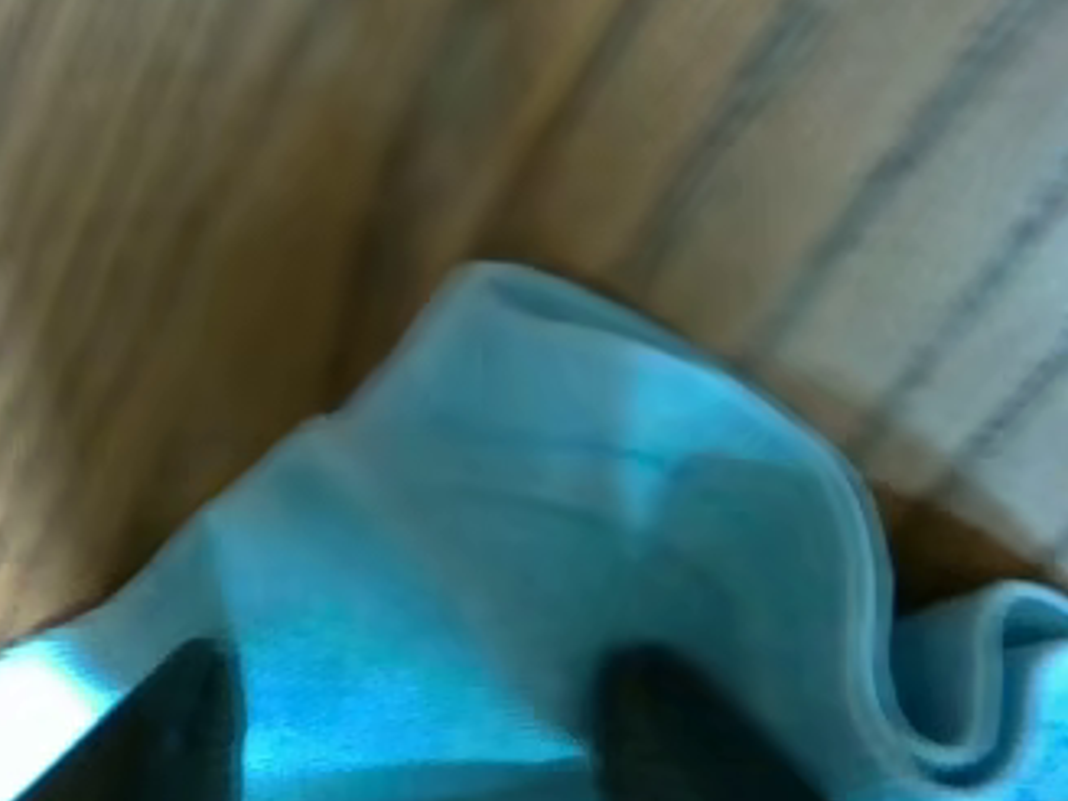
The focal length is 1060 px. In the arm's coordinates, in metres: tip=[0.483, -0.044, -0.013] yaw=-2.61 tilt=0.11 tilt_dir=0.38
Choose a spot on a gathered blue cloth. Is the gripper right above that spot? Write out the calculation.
Gathered blue cloth: at (555, 499)
Where the gripper would land: (418, 699)
Error right in the image ≈ 0.011 m
Error up in the image ≈ 0.021 m
Image right, in the arm's axes = (cos(yaw), sin(yaw)) = (cos(-2.61), sin(-2.61)) = (-0.862, -0.507)
Image up, in the arm's axes = (-sin(yaw), cos(yaw)) = (0.507, -0.862)
Move = error right × image right + error up × image up = 0.011 × (-0.862, -0.507) + 0.021 × (0.507, -0.862) = (0.001, -0.024) m
New position = tip + move = (0.483, -0.044) + (0.001, -0.024) = (0.484, -0.068) m
Distance to move = √(0.001² + (-0.024)²) = 0.024 m
Lined up (within 0.02 m)? 0.024 ≥ 0.02, so no
